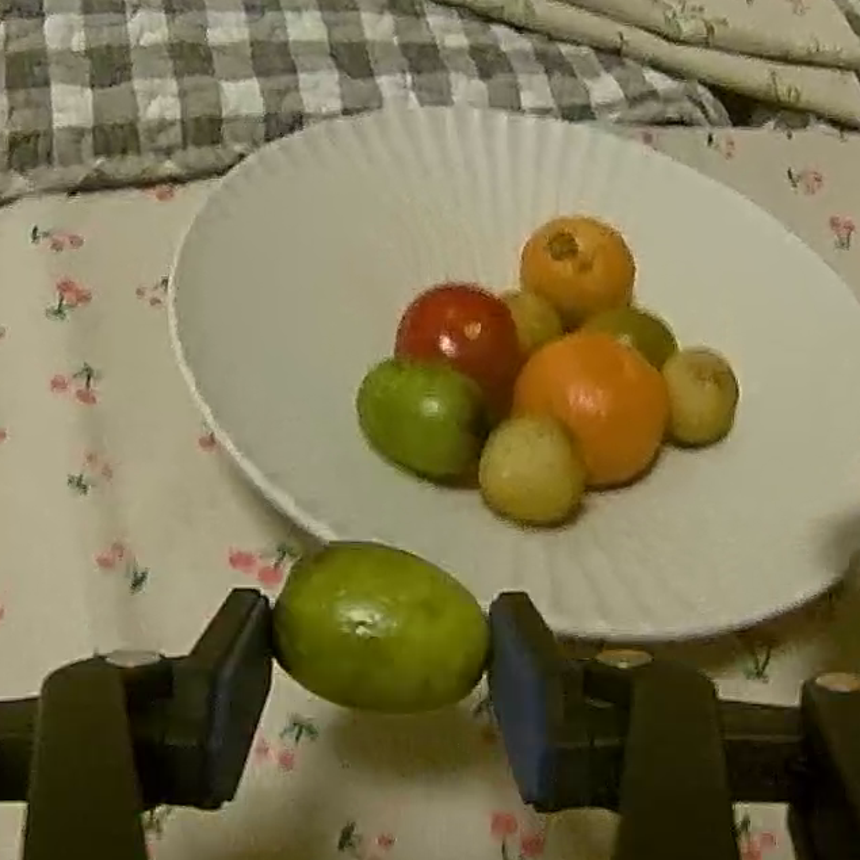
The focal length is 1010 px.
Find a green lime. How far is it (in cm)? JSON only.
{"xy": [379, 645], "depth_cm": 14.6}
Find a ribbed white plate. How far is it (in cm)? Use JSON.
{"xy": [664, 172], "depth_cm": 34.6}
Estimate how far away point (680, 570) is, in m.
0.232
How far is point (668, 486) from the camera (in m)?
0.273
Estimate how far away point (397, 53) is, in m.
0.386
